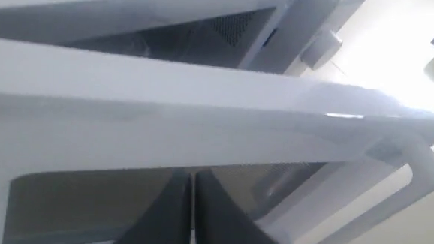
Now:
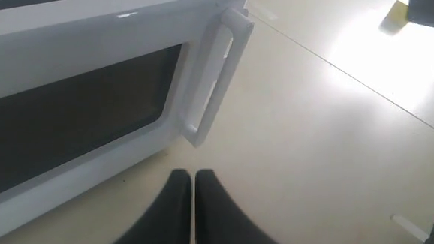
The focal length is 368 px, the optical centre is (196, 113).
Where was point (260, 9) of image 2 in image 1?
hidden
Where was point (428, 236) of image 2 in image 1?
out of view
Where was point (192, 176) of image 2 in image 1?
on the gripper
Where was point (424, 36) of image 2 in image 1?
out of view
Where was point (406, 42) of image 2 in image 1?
out of view
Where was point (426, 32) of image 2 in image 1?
out of view
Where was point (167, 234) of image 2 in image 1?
on the gripper
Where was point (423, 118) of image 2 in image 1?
out of view
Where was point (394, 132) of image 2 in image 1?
out of view
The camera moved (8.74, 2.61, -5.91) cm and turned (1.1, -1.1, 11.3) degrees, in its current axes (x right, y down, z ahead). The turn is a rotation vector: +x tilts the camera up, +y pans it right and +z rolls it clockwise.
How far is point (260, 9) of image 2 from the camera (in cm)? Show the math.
In image 1: hidden, so can't triangulate
Estimated depth ≈ 95.1 cm
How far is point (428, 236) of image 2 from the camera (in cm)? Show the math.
In image 1: out of view, so can't triangulate
Estimated depth ≈ 53.0 cm
